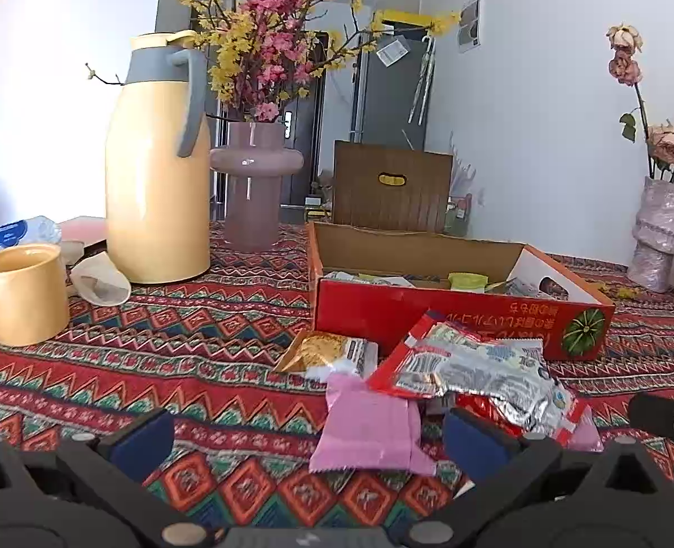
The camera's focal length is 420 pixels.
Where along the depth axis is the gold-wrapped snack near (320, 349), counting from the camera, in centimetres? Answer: 32.9 centimetres
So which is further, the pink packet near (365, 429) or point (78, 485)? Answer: the pink packet near (365, 429)
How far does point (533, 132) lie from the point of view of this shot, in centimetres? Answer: 155.8 centimetres
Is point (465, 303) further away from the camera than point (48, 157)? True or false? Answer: false
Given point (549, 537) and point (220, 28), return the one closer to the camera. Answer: point (549, 537)
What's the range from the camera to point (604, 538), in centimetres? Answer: 4.7 centimetres
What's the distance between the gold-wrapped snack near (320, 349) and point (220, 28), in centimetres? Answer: 42.4 centimetres
